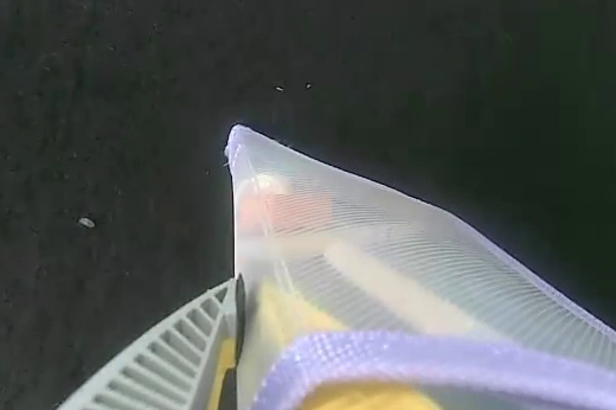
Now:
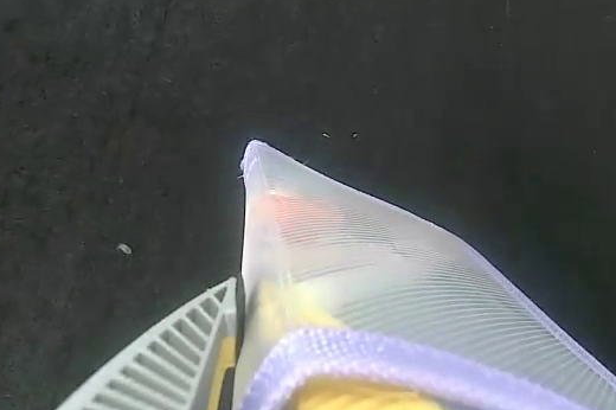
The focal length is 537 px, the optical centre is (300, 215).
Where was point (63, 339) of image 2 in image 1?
[37, 317]
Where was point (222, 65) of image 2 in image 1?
[164, 28]
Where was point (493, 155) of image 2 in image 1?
[449, 94]
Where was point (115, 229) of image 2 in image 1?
[75, 204]
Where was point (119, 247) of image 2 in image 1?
[80, 221]
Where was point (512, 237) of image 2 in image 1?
[474, 175]
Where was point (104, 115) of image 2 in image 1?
[50, 91]
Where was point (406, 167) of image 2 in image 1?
[362, 115]
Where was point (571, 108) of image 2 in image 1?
[526, 37]
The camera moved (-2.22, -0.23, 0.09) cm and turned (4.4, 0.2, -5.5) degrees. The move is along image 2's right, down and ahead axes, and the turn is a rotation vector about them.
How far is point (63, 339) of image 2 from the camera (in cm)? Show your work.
In image 1: (37, 317)
Lens distortion: small
Without the rotation = (37, 317) rotated by (-4.4, -0.2, 5.5) degrees = (20, 334)
Shift in x = 20 - 63 = -43 px
Pixels from centre = 20 - 300 = -280 px
Depth = (focal length × move right - pixels from centre × move ahead) / shift = (537 × (-2.22) - (-280) × 0.09) / (-43) = (-1192.14 - (-25.2)) / (-43) = -1166.94 / (-43) = 27.1 cm
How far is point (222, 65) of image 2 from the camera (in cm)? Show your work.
In image 1: (164, 28)
Lens distortion: small
Without the rotation = (164, 28) rotated by (-4.4, -0.2, 5.5) degrees = (181, 61)
Shift in x = 181 - 222 = -41 px
Pixels from centre = 181 - 300 = -119 px
Depth = (focal length × move right - pixels from centre × move ahead) / shift = (537 × (-2.22) - (-119) × 0.09) / (-41) = (-1192.14 - (-10.71)) / (-41) = -1181.43 / (-41) = 28.8 cm
